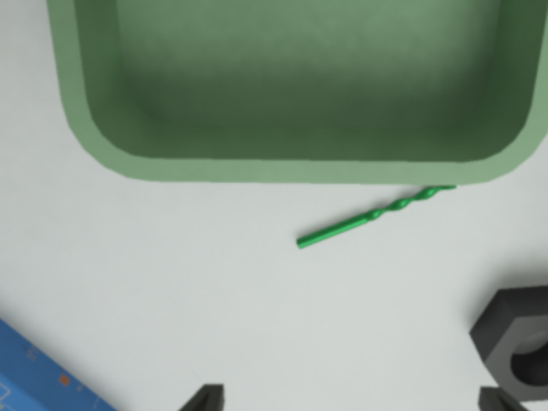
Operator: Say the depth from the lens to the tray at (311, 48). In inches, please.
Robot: 7.4
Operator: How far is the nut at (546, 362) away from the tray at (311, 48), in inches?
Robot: 5.9
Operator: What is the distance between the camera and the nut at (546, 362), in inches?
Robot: 8.8
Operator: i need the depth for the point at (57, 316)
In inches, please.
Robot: 9.2
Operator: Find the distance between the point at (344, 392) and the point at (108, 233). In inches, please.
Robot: 4.5
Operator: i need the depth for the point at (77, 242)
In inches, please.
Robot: 8.7
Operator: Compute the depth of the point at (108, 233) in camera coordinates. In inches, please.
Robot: 8.6
